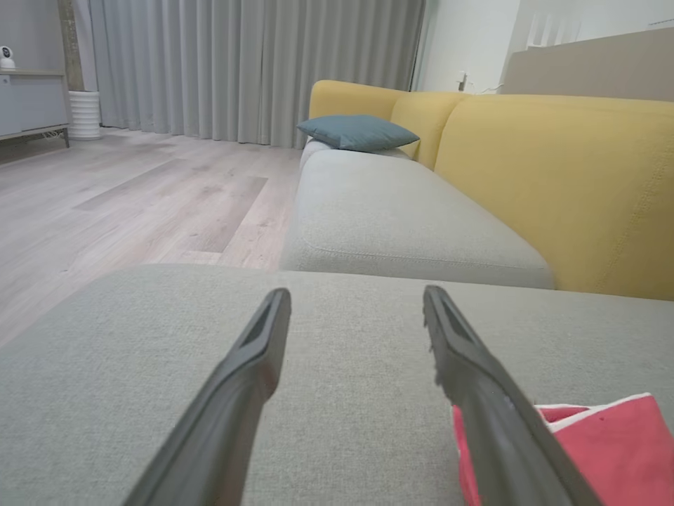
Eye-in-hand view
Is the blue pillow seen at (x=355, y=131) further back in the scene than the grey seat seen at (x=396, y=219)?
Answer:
Yep
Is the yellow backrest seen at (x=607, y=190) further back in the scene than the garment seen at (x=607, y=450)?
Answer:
Yep
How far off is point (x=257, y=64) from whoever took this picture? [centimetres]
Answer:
336.0 centimetres
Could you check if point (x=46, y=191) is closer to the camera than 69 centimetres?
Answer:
Nope
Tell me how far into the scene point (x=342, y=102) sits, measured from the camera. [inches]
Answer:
108.1 inches
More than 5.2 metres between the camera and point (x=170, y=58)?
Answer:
Nope
